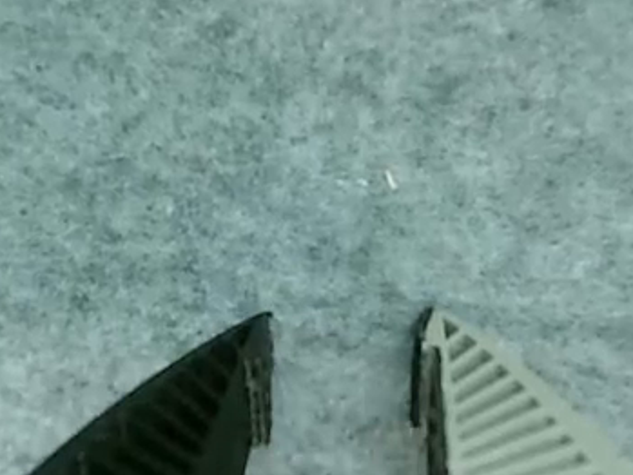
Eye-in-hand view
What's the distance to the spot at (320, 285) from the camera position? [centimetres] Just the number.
11.7
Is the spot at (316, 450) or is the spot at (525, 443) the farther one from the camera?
spot at (316, 450)
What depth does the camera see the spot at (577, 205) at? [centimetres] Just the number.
11.4
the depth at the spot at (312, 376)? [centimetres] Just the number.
12.1
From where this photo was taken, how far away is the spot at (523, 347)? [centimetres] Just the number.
12.0
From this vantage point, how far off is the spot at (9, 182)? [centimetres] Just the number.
11.3
